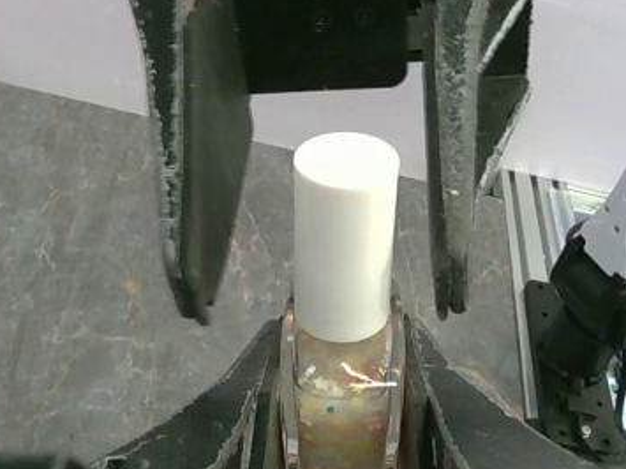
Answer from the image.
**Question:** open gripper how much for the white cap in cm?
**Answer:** 1.5 cm

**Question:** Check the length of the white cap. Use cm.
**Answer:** 3.3 cm

